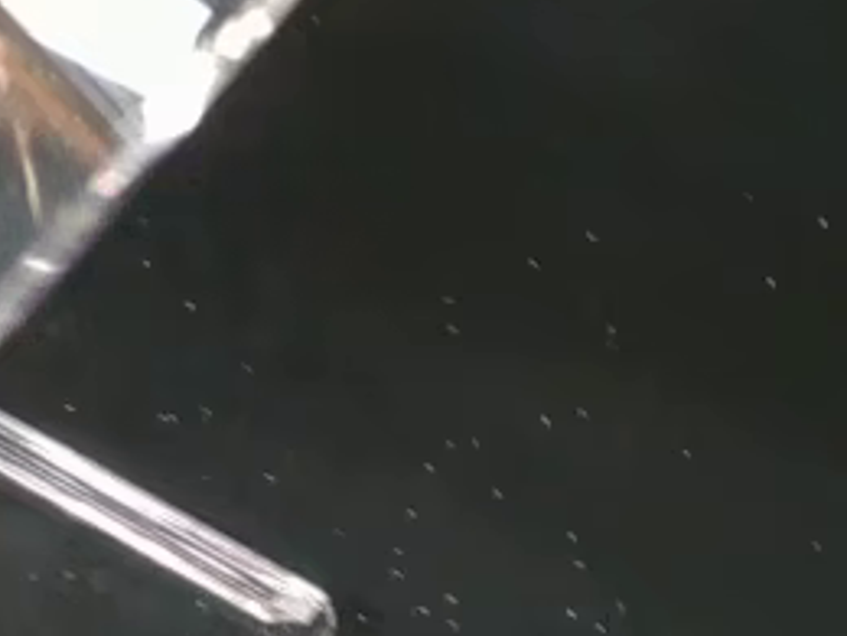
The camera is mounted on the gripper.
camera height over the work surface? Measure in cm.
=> The camera is 29.9 centimeters above the work surface.
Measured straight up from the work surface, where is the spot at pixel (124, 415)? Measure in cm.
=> The spot at pixel (124, 415) is 0.0 centimeters above the work surface.
